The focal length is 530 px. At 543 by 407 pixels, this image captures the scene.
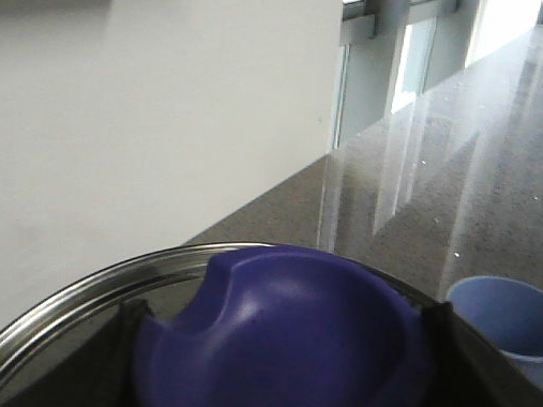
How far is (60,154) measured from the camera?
16.25 inches

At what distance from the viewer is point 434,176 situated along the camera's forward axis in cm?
76.8

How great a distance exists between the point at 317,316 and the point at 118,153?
374mm

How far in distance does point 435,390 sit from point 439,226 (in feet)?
1.855

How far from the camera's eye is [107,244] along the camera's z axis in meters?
0.488

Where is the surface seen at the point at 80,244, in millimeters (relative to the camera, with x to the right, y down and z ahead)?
(-163, 35, 461)

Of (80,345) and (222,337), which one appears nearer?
(80,345)

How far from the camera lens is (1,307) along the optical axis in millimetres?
417

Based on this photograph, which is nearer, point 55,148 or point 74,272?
point 55,148

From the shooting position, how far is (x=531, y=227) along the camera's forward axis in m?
0.650

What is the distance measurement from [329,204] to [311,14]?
0.239 metres

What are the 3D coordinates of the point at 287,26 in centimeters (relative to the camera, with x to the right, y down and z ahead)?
(1.9, -20.7, 61.4)

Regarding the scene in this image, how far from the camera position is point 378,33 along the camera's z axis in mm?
1569

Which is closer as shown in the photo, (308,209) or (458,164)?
(308,209)

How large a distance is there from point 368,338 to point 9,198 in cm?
34.6

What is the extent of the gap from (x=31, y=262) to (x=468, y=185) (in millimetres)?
571

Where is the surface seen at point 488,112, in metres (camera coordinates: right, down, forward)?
(0.430, -0.179, 1.030)

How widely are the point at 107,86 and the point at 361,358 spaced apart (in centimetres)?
37.2

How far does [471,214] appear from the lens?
2.216 feet

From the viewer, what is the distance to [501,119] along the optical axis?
1000 mm

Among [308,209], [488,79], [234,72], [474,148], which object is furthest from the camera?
[488,79]

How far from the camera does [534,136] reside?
0.925 m

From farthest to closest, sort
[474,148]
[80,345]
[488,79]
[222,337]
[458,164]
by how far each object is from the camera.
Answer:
[488,79] → [474,148] → [458,164] → [222,337] → [80,345]
